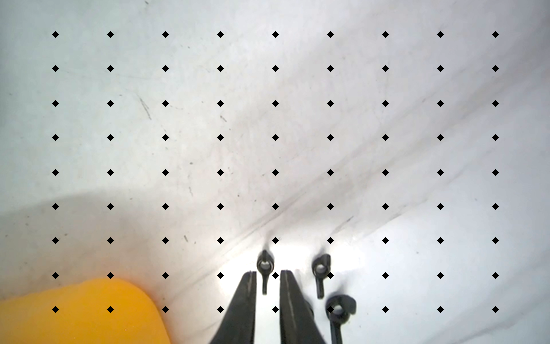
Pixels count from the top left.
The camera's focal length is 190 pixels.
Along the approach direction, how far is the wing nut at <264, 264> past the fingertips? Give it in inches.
1.1 inches
